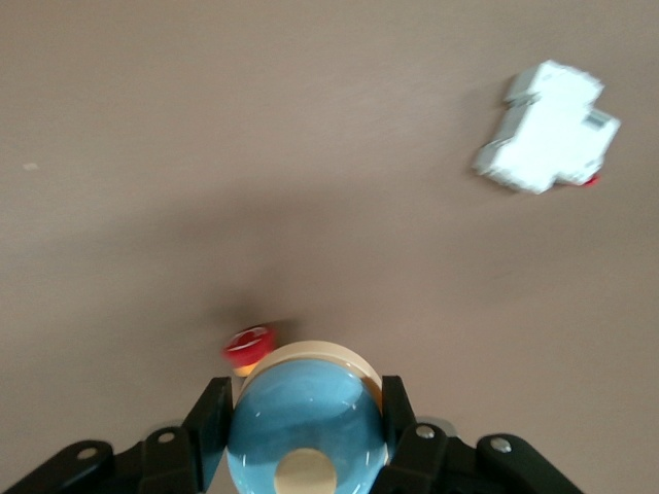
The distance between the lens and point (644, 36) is 28.3 centimeters.
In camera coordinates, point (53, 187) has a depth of 29.1 centimeters.
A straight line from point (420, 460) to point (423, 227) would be 22.5 centimeters long.
